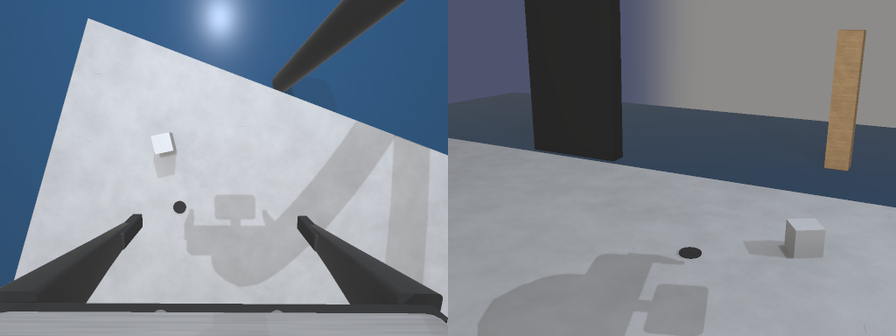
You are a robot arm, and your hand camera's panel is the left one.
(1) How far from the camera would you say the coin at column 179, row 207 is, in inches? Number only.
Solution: 16.0
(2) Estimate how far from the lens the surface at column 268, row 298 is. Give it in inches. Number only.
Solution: 17.1
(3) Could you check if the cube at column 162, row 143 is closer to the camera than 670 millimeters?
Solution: yes
